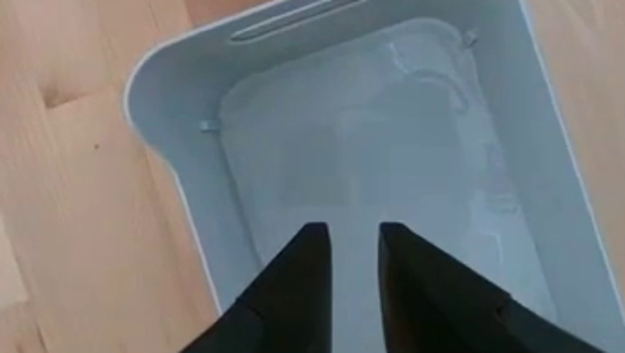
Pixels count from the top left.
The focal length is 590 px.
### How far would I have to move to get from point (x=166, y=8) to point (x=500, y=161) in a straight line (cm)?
18.1 centimetres.

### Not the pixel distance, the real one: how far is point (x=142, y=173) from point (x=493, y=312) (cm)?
25.9 centimetres.

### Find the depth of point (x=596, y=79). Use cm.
26.7 centimetres.

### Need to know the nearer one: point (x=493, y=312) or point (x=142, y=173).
Point (x=493, y=312).

